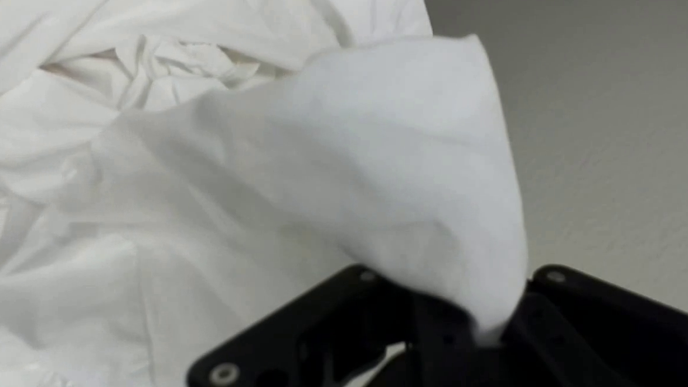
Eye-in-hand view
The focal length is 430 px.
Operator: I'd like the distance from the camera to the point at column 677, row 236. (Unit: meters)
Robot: 0.576 metres
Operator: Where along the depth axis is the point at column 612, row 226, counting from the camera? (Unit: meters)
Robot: 0.618 metres
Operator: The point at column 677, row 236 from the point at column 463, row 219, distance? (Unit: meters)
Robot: 0.635 metres
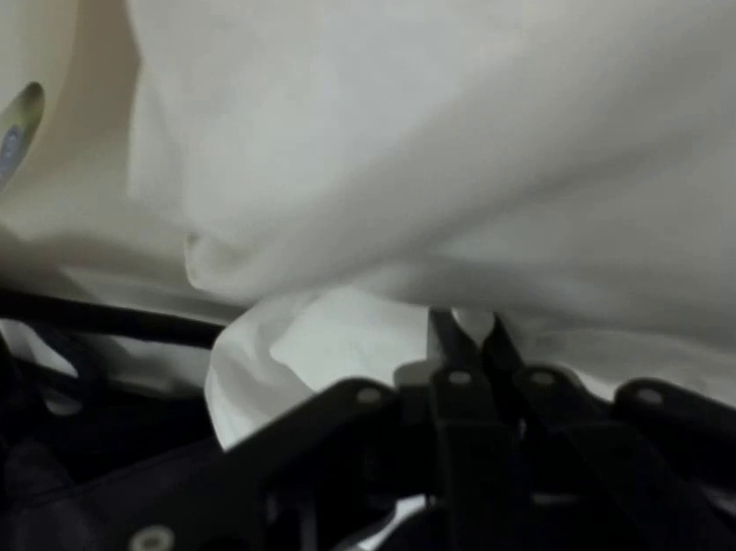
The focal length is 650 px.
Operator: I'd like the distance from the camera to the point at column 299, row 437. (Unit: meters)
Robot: 0.106 metres
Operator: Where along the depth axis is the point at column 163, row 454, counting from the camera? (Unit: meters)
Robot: 0.256 metres
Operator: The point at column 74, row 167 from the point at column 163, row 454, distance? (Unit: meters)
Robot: 0.116 metres
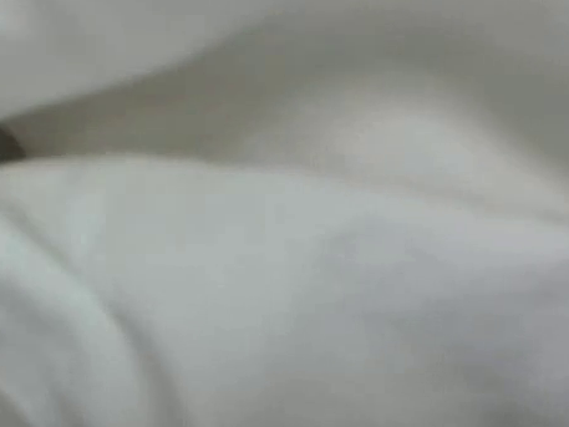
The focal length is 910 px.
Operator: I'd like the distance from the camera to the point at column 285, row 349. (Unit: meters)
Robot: 0.108 metres
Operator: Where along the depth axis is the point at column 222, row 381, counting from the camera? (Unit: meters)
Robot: 0.106 metres
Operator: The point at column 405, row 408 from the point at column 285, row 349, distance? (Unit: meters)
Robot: 0.015 metres
